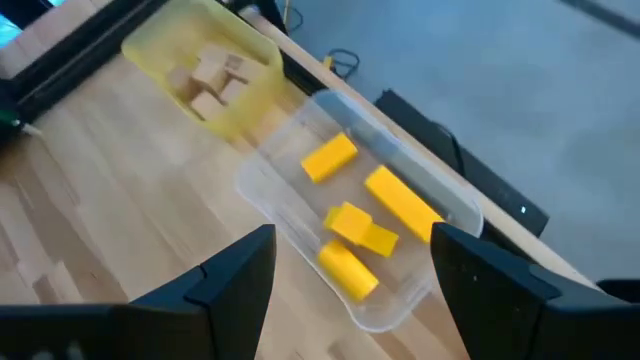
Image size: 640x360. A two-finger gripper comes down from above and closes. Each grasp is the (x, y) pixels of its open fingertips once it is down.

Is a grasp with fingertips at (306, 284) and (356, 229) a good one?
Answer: No

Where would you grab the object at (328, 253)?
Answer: [[314, 258], [384, 284]]

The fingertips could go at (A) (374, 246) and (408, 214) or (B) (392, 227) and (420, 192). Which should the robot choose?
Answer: B

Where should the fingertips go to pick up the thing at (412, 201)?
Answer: [[383, 220], [417, 188]]

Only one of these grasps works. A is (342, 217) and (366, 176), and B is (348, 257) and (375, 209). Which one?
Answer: B

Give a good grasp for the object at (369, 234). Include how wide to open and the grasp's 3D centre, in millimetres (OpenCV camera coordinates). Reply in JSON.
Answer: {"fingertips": [[347, 253], [370, 209]], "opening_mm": 51, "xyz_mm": [35, 52, 334]}

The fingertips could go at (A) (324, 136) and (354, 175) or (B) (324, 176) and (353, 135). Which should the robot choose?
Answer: A

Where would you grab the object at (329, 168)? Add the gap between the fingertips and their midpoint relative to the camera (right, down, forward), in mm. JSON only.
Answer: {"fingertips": [[313, 143], [344, 184]], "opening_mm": 65, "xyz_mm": [4, -20, 379]}

